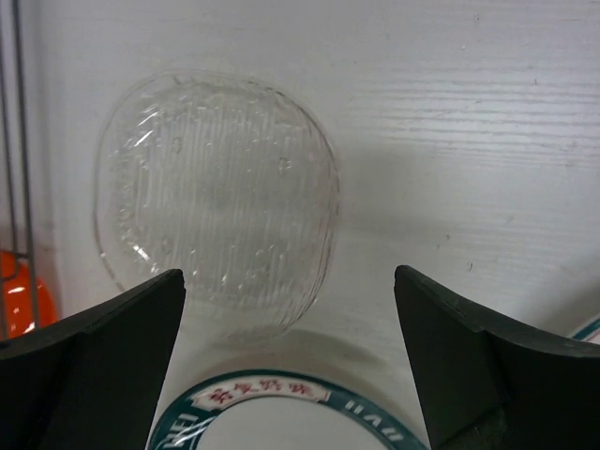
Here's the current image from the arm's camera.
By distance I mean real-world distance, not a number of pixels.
the point at <514, 130> → the point at <279, 151> length:
11.5cm
distance from camera to the point at <346, 67>:
18.4cm
distance from camera to the point at <254, 430>:
23.5cm
